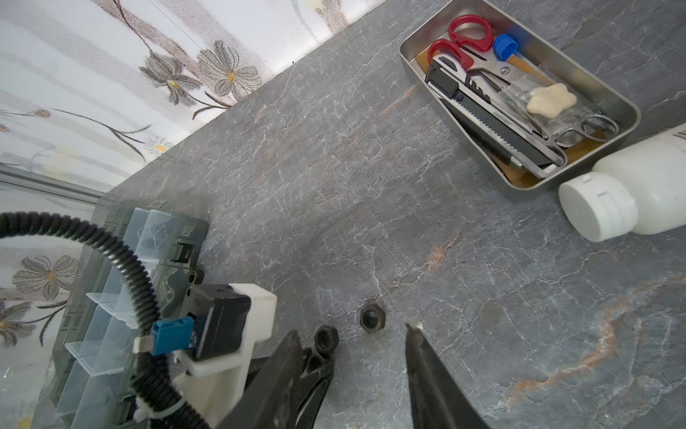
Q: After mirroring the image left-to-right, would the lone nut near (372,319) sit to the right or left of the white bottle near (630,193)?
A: right
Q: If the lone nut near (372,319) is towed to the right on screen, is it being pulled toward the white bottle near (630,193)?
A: yes
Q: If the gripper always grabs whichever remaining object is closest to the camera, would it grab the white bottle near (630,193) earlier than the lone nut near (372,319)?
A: yes
